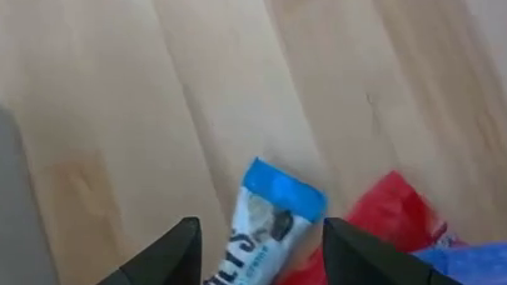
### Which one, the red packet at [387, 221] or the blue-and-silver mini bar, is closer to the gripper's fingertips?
The blue-and-silver mini bar

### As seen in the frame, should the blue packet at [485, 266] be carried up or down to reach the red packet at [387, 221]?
Up

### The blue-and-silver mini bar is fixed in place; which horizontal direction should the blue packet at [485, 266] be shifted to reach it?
Left

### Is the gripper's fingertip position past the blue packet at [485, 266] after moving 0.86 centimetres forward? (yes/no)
No

